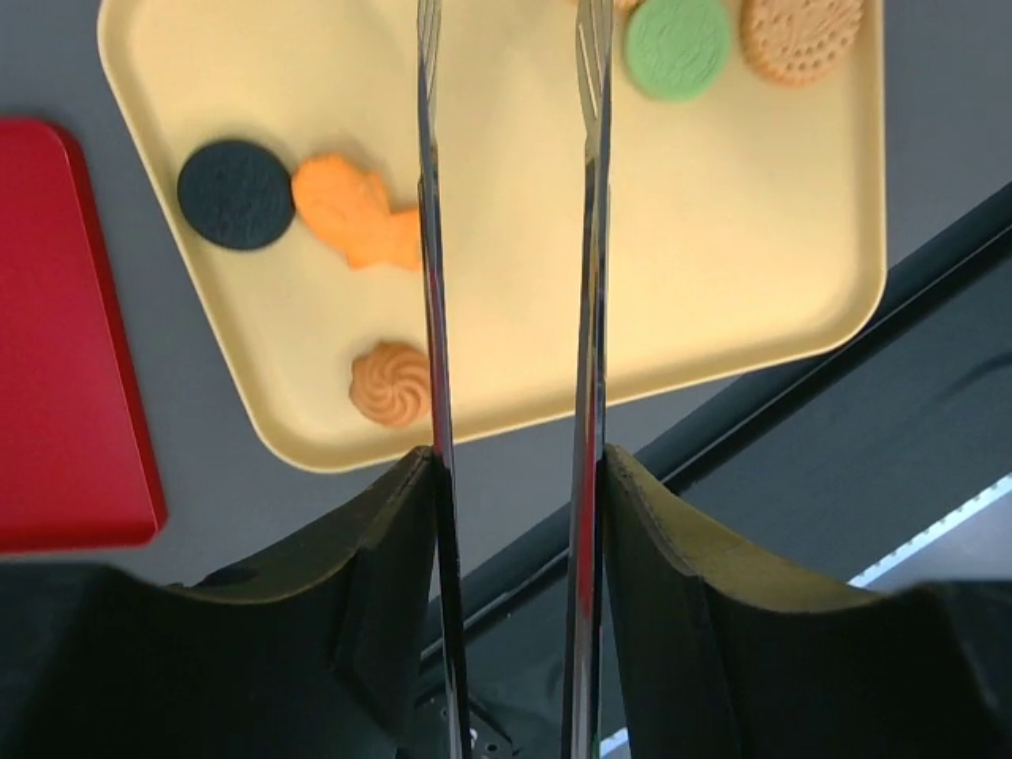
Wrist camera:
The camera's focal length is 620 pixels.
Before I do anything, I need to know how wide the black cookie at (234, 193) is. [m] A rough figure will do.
0.05 m
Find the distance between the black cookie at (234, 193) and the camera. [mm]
257 mm
